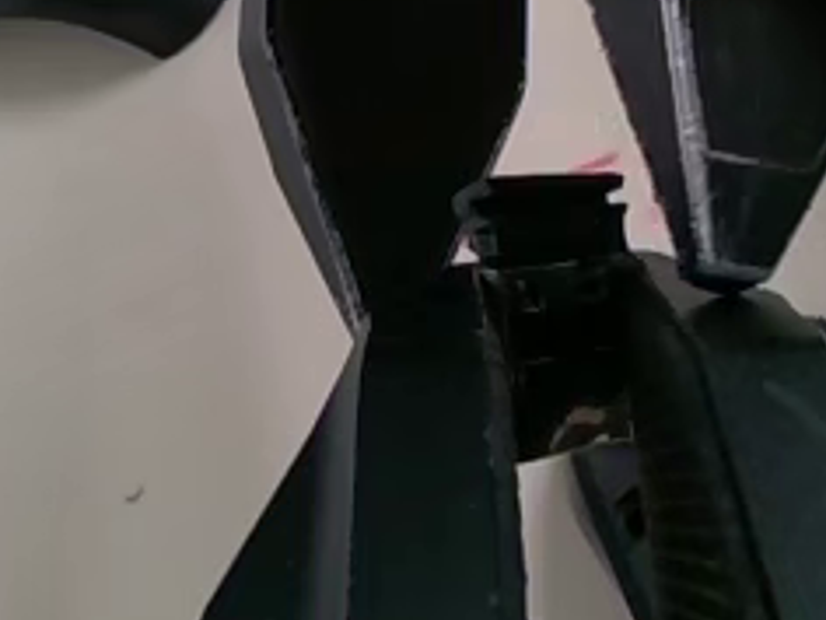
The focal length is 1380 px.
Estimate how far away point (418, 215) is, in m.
0.132
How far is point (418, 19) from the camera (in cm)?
13.9
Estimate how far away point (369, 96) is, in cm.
13.4
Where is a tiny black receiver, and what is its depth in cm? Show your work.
Position in the image: (544, 246)
Endpoints: (463, 225), (620, 218)
Span in pixels = √((620 - 463)² + (225 - 218)²) = 157 px
Actual span ≈ 1.2 cm
Distance = focal length × actual span / span in pixels = 1380 × 1.2 / 157 = 10.5 cm
